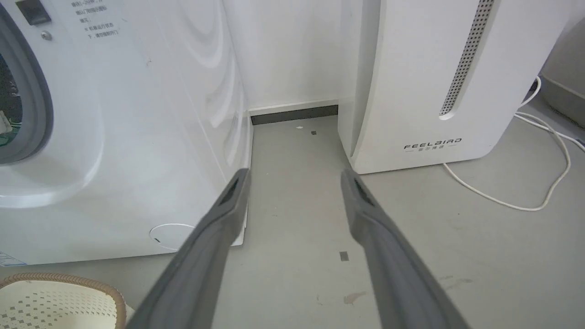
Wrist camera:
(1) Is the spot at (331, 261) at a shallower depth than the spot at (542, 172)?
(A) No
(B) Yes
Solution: B
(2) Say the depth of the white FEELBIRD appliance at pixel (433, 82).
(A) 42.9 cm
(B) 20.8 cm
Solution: A
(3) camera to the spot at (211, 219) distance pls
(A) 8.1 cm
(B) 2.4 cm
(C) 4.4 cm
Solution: A
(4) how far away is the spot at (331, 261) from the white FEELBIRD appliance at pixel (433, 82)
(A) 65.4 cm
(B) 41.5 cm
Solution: B
